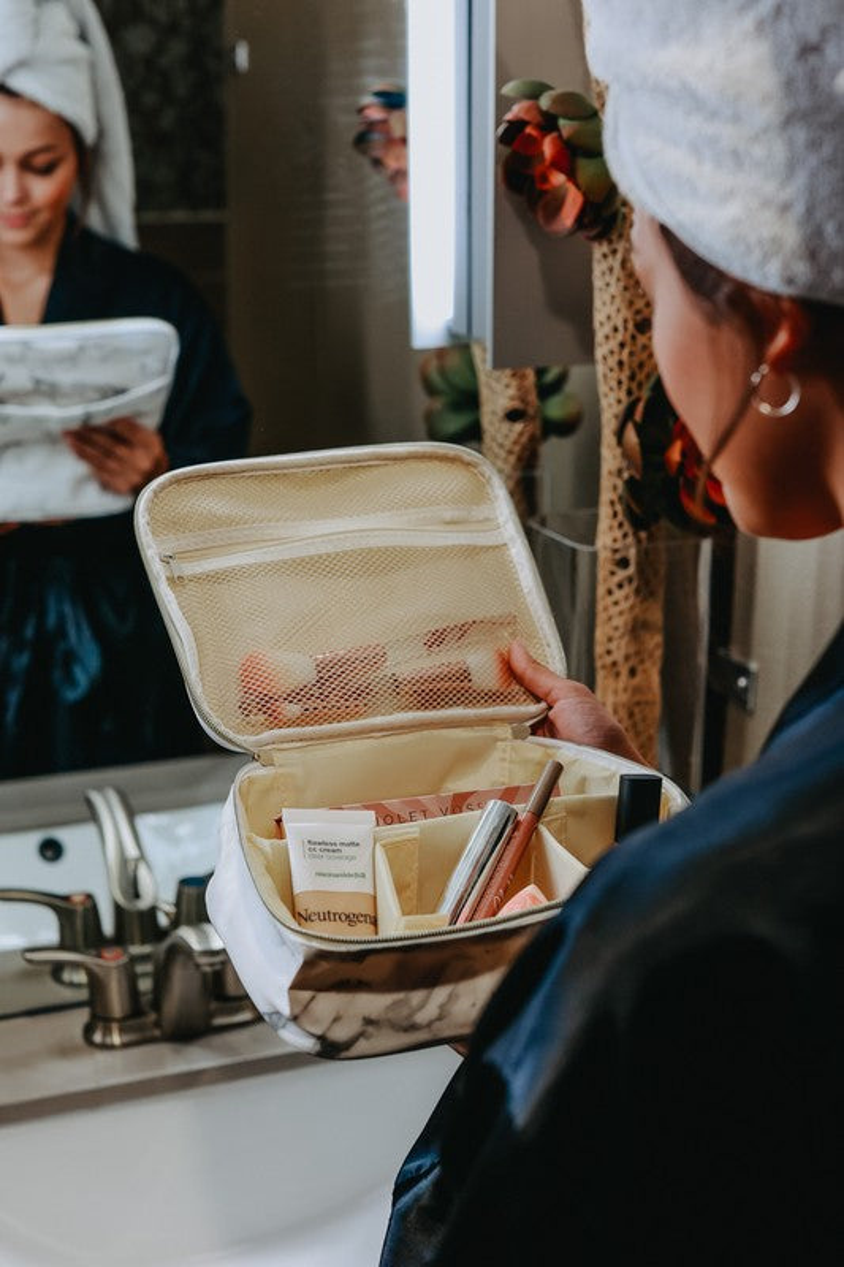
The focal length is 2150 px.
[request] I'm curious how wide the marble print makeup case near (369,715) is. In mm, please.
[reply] Maybe 190 millimeters.
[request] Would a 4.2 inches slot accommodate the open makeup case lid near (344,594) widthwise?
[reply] no
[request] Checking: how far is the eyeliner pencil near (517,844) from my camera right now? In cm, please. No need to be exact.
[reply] The depth is 110 centimeters.
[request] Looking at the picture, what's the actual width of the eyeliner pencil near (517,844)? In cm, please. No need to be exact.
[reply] About 1 centimeter across.
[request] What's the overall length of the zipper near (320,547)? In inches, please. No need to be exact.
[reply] Somewhere around 7 inches.
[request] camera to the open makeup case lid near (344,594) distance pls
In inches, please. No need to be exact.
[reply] It's roughly 47 inches from the lens.
